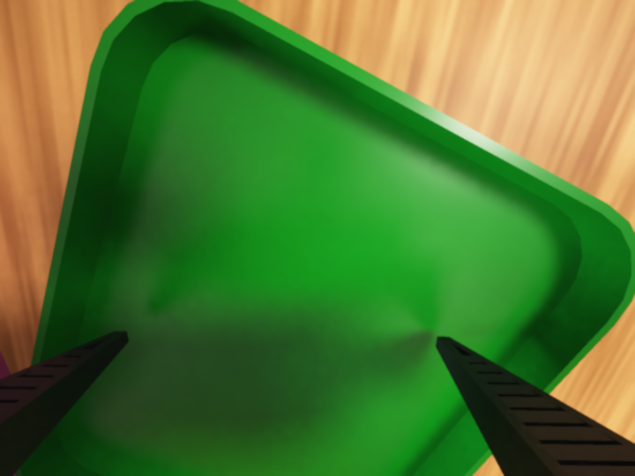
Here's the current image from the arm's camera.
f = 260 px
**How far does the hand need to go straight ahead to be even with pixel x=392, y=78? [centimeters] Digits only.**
1.0

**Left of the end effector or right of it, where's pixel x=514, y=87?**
right

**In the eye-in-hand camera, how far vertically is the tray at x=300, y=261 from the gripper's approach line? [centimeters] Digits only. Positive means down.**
-2.5

